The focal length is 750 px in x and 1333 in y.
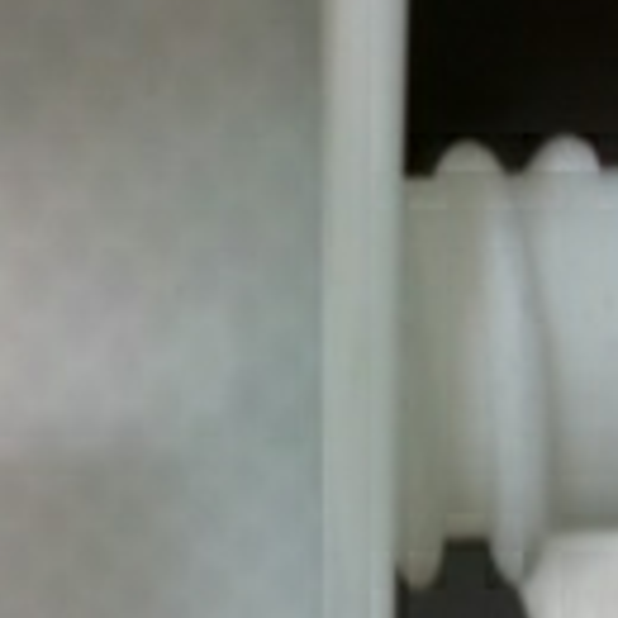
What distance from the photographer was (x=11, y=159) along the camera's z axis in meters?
0.104

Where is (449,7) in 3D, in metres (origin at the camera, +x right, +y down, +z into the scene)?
(0.018, -0.021, 0.096)

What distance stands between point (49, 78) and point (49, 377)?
0.97 inches

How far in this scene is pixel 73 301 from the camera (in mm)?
108

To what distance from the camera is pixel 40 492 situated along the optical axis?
0.113 metres

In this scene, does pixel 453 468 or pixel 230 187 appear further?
pixel 230 187

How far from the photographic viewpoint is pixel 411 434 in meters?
0.084

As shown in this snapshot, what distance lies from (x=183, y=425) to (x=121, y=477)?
0.011 meters

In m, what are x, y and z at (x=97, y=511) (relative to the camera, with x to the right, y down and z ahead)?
(-0.032, 0.017, 0.114)

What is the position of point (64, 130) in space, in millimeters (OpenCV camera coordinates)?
(-34, -14, 104)

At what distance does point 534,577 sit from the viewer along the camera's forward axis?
0.330 feet

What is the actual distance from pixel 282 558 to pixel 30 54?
0.055 metres

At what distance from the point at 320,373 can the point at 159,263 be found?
25 millimetres

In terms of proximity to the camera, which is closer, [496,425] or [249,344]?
[496,425]

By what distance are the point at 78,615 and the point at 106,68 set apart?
4.9 cm

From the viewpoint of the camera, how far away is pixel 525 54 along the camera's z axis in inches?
3.85

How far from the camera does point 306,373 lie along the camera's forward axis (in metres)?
0.111

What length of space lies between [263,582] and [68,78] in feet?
0.168

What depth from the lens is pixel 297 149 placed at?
0.105m

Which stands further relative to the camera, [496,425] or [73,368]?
[73,368]

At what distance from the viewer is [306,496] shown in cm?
11.5
